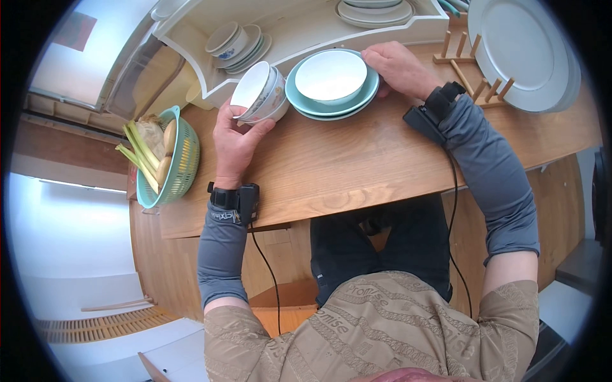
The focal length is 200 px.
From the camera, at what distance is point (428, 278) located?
43.9 cm

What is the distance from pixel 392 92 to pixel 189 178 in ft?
1.52

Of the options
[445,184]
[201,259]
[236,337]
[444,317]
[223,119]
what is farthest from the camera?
[201,259]

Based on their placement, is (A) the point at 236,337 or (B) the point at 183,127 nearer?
(A) the point at 236,337

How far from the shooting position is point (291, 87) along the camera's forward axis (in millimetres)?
271

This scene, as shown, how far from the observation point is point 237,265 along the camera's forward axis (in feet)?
1.19

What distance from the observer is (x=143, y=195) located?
406 mm

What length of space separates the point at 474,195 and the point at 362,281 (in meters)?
0.31

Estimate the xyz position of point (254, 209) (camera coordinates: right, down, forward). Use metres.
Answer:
(-0.097, 0.021, 0.332)

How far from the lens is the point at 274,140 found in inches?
14.19

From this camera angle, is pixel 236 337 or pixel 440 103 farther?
pixel 236 337

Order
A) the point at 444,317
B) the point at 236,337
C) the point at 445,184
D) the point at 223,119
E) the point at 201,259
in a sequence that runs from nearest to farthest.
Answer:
1. the point at 444,317
2. the point at 236,337
3. the point at 445,184
4. the point at 223,119
5. the point at 201,259

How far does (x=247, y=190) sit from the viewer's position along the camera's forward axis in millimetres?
318

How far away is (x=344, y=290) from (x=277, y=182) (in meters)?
0.29

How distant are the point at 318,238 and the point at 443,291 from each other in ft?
1.41

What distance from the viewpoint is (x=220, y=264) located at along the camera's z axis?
33.1cm

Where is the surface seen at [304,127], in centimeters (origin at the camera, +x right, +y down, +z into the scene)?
(-1.0, -12.7, 34.1)

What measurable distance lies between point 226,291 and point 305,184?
24.5 centimetres

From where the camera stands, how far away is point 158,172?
35.0 centimetres

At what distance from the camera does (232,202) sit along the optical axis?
33.0cm

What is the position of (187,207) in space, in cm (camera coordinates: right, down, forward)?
(-32.9, 2.7, 45.3)

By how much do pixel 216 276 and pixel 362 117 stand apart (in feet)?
1.31

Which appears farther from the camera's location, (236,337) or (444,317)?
(236,337)
